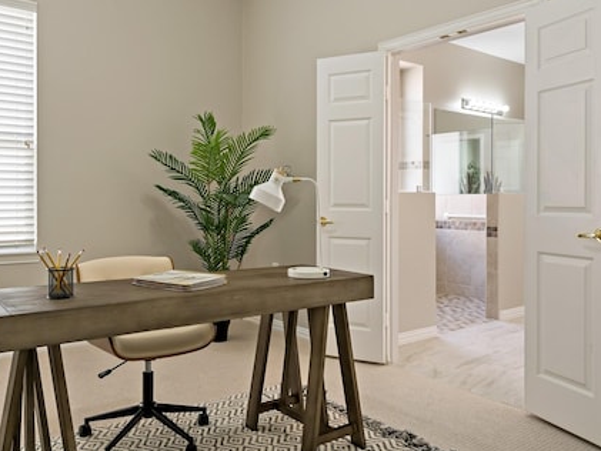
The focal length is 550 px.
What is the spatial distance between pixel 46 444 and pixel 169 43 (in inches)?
139

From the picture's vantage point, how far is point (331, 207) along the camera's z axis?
13.1ft

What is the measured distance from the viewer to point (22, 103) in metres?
3.78

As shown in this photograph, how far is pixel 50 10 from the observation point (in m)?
3.85

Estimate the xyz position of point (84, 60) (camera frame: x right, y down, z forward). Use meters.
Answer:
(-1.68, -1.28, 4.05)

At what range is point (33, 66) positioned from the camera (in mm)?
3808

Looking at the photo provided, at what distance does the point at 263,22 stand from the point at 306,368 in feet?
10.1

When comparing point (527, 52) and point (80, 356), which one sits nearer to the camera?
point (527, 52)

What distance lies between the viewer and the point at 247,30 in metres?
5.06

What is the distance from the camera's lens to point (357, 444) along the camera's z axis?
257 centimetres

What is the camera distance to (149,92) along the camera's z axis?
445 centimetres

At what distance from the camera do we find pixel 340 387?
11.1 feet

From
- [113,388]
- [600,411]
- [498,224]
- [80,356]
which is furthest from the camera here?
[498,224]

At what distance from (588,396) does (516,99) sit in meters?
5.82

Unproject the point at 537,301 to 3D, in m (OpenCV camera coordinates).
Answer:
(1.19, 0.38, 2.94)

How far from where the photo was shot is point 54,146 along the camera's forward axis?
3.92m

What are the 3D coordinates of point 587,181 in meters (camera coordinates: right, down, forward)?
(1.31, -0.21, 2.67)

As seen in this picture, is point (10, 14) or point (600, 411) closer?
point (600, 411)

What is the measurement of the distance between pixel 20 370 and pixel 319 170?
8.77 feet

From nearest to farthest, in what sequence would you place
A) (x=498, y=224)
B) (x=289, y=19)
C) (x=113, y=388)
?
(x=113, y=388), (x=289, y=19), (x=498, y=224)

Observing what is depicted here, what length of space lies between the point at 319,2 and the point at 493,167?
3.10m

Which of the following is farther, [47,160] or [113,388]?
[47,160]

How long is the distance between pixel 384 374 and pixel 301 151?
6.18 ft
